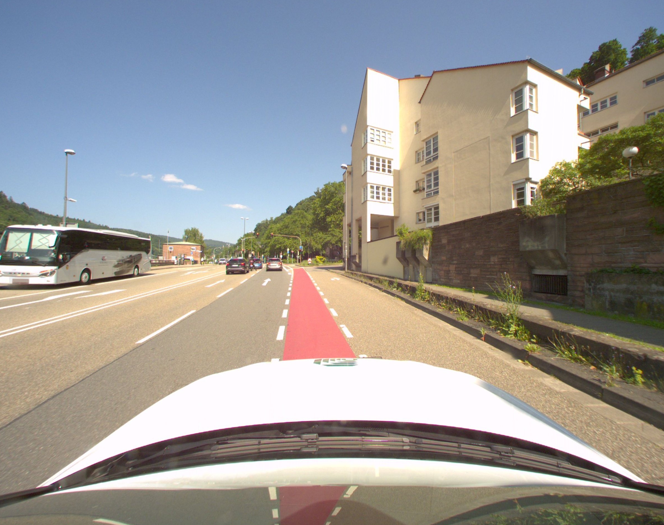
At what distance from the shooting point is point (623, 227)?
653 cm

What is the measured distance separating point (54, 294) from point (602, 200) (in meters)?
21.5

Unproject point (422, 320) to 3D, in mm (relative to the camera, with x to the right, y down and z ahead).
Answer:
(2180, 1362, 6505)

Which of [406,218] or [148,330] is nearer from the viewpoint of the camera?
[148,330]

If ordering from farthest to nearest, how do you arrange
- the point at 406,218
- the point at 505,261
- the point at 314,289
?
1. the point at 406,218
2. the point at 314,289
3. the point at 505,261

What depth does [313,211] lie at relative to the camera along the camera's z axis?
214 ft

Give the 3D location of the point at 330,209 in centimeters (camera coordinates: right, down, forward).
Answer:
(-29, -1224, 6230)

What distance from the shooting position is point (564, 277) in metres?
8.05

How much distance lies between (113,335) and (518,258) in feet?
38.4

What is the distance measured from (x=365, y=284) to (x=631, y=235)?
10518 mm

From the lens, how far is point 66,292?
1376cm

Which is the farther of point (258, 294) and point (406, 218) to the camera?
point (406, 218)

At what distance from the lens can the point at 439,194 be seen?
2022cm

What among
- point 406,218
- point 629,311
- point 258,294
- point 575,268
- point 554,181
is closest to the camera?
point 629,311

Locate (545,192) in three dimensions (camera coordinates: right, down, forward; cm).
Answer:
(1197, -390, 1505)

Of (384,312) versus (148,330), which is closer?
(148,330)

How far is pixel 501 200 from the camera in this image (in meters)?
16.0

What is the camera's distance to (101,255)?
18.3m

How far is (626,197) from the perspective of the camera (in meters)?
6.45

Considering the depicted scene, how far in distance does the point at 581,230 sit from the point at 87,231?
24.2m

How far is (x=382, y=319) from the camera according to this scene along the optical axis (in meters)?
6.70

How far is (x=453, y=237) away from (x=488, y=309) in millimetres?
7793

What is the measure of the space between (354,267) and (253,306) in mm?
20135
